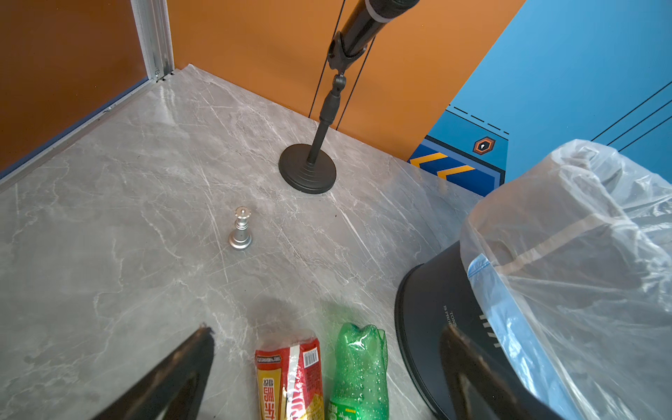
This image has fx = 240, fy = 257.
1. After rotating the image 180 degrees, would the silver figurine seen at (240, 231) be shown higher than the red snack package seen at (289, 378)?
[A] yes
[B] no
B
2. Suppose a check flags an error unless the silver figurine seen at (240, 231) sits right of the gripper from the camera's view. Would the check pass?
[A] yes
[B] no
B
